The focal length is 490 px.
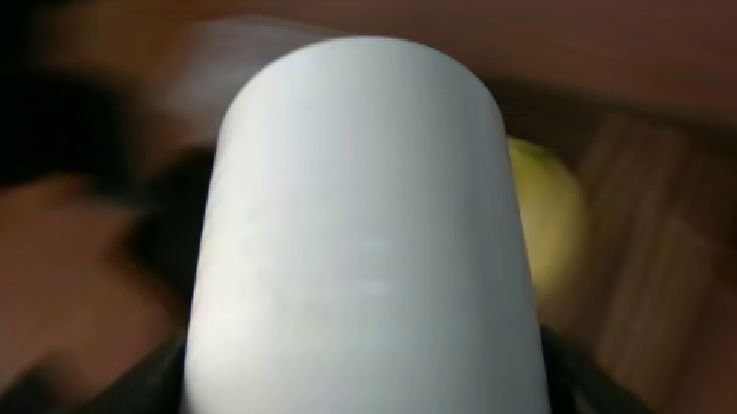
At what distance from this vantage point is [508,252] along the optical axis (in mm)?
87

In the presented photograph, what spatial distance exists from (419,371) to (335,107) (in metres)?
0.047

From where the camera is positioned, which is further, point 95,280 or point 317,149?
point 95,280

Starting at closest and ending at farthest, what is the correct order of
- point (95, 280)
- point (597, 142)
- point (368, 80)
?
point (368, 80) < point (597, 142) < point (95, 280)

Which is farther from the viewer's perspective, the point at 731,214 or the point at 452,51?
the point at 452,51

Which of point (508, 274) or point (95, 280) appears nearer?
point (508, 274)

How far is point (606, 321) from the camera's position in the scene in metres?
0.368

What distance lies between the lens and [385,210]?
0.078 metres

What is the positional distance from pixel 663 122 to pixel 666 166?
0.043 meters

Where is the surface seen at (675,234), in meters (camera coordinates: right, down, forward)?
(0.233, 0.020, 0.376)

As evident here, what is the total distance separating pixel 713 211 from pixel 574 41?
0.720 feet

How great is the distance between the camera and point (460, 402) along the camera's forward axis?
2.64 inches

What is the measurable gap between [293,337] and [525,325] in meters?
0.038

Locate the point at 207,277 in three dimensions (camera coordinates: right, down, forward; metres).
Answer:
(-0.028, 0.012, 0.085)

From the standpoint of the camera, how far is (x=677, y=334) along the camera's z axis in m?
0.349

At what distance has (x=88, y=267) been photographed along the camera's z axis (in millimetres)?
647

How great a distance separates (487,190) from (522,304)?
21 millimetres

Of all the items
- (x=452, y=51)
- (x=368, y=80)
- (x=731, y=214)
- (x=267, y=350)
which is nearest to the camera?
(x=267, y=350)

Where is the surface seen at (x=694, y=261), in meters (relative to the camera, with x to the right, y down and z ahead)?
(0.238, 0.040, 0.365)

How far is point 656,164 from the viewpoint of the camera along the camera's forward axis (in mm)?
406

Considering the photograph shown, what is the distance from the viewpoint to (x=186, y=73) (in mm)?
664

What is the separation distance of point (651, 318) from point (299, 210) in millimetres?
361

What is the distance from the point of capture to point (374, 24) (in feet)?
2.113
